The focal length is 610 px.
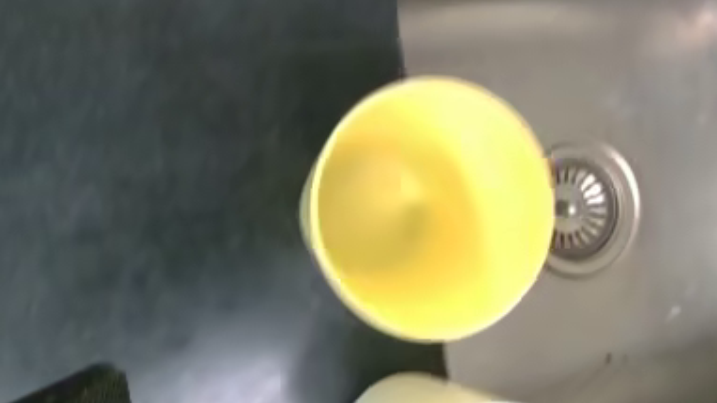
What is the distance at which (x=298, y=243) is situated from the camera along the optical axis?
0.257 m

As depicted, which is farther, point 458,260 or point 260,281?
point 260,281

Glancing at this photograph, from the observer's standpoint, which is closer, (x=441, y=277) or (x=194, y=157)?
(x=441, y=277)

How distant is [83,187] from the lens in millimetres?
234

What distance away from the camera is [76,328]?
0.232 m

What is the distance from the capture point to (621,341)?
0.466 m

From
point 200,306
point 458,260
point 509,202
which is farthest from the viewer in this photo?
point 200,306

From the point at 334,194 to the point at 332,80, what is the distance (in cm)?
5.0

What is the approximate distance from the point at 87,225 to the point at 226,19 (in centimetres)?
9.7

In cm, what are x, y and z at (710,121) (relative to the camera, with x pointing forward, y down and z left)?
(47.8, -6.4, -28.3)

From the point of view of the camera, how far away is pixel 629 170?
0.461m

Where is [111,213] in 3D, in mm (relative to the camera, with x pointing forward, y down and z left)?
(237, 5, 94)

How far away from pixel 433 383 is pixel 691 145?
349 millimetres

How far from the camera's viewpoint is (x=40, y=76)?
231 mm

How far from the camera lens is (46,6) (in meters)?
0.233

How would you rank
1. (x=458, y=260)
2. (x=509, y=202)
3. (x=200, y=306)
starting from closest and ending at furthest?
(x=509, y=202) < (x=458, y=260) < (x=200, y=306)

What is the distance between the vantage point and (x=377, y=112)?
19.5cm

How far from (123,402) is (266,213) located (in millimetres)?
160

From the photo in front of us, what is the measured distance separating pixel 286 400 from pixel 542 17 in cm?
32.3

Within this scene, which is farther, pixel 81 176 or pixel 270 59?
pixel 270 59

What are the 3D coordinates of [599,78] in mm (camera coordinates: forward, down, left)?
(448, -91, -179)

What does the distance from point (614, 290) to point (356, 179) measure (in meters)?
0.300

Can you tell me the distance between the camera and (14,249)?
22.7cm
